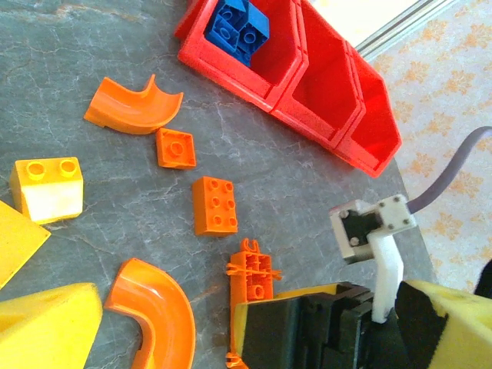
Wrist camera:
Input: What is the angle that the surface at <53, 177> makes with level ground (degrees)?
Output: 0
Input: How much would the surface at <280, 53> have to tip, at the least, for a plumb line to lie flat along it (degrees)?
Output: 1
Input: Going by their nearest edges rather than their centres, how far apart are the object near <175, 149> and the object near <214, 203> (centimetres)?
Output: 1.1
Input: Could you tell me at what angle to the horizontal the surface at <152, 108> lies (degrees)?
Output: 10
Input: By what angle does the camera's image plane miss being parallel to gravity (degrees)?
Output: 42
